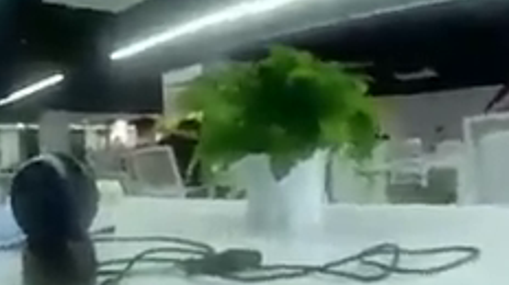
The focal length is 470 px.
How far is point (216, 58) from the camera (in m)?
5.023
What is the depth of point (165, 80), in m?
5.076
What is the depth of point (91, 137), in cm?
503.2
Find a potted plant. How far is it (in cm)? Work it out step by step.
Position in the image: (275, 112)
Edge pixels: (206, 168), (373, 107)
Apparent size = √((373 - 206)² + (168 - 107)²) = 178 px
Physical size ≈ 29.4 cm
Depth = focal length · physical size / apparent size = 470 · 29.4 / 178 = 77.6 cm
